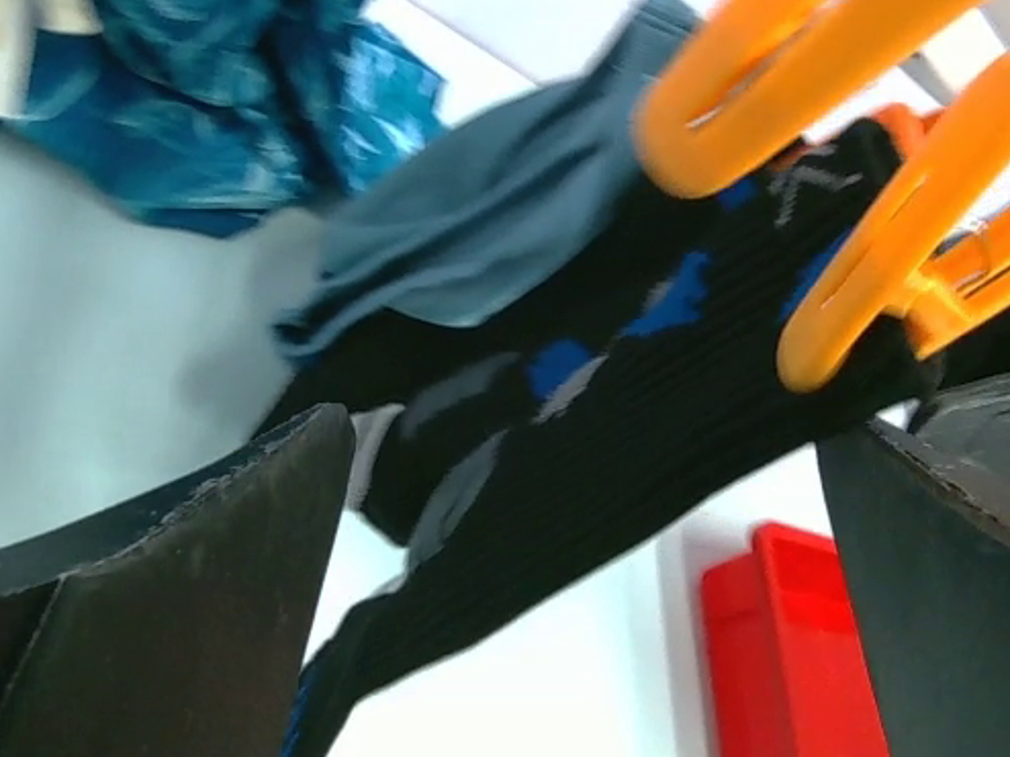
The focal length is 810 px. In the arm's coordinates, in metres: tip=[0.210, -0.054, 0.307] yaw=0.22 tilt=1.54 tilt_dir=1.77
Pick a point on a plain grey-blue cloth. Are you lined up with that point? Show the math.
Plain grey-blue cloth: pixel (499, 201)
Going straight down, the gripper lands at: (563, 407)
Gap right in the picture ≈ 0.048 m, ignoring height (the point only appears left of the landing spot because of the viewpoint)
Gap up in the picture ≈ 0.158 m
Picture right, in the arm's axes = (cos(yaw), sin(yaw)) = (cos(0.22), sin(0.22)) = (0.976, 0.218)
Picture up, in the arm's axes = (-sin(yaw), cos(yaw)) = (-0.218, 0.976)
Move = gap right * picture right + gap up * picture up = 0.048 * (0.976, 0.218) + 0.158 * (-0.218, 0.976) = (0.012, 0.165) m
New position = tip + move = (0.210, -0.054) + (0.012, 0.165) = (0.222, 0.111) m
Distance to move = sqrt(0.012^2 + 0.165^2) = 0.165 m
Lined up (within 0.02 m)? 0.165 >= 0.02, so no
